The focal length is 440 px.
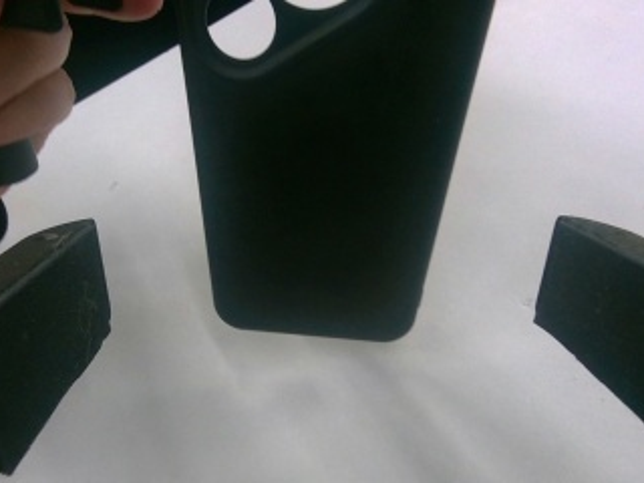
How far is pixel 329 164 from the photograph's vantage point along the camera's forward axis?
12.4 cm

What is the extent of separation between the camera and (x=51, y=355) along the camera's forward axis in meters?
0.067

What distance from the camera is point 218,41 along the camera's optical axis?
41.8cm

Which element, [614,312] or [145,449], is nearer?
[614,312]

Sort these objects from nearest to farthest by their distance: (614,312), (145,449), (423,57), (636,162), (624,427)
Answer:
(614,312)
(423,57)
(624,427)
(145,449)
(636,162)

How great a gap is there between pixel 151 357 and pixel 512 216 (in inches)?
7.66

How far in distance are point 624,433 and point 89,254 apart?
7.07 inches

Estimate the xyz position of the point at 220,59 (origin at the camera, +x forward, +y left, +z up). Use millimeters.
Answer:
(111, 26, 47)

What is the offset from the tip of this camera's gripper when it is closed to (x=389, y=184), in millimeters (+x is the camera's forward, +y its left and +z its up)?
(13, -18, 23)

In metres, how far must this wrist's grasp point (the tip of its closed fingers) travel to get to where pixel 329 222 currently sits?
0.025

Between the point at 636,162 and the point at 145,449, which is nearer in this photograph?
the point at 145,449

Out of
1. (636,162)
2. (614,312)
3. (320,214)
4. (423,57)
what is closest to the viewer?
(614,312)

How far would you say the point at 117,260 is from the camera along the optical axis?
0.876 ft

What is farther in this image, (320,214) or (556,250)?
(320,214)

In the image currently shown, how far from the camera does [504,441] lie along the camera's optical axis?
0.163m

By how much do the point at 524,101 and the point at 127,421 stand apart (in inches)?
11.11

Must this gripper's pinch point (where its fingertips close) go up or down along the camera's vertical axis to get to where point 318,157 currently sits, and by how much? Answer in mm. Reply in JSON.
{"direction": "up", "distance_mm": 30}

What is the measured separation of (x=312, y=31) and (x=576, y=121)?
20.7 cm

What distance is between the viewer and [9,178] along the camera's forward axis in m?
0.136

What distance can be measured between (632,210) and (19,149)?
0.254 m

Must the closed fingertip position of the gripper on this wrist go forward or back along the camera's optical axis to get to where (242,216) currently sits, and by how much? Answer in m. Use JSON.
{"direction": "forward", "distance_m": 0.022}

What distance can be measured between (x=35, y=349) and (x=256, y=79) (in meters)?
0.080

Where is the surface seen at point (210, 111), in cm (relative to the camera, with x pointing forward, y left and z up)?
(11.7, 3.1, 3.5)

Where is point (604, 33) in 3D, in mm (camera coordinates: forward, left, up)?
(297, -183, 136)

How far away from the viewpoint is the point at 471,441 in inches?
6.52

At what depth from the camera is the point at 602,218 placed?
0.212 meters

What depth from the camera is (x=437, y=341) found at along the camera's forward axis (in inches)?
7.56
